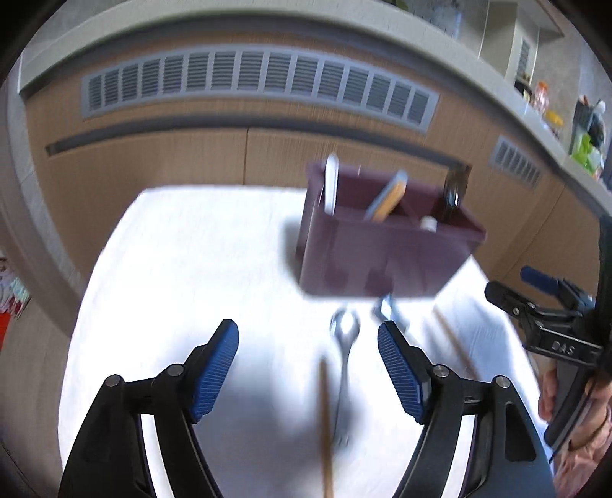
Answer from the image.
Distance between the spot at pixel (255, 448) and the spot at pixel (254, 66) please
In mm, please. 407 mm
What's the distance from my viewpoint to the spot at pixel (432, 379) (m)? 0.067 m
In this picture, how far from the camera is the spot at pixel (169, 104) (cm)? 24.2 cm
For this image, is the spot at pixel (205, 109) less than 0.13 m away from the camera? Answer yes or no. No
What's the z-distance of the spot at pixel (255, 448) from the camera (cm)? 12.6 cm
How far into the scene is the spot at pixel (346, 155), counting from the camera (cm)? 35.2 cm
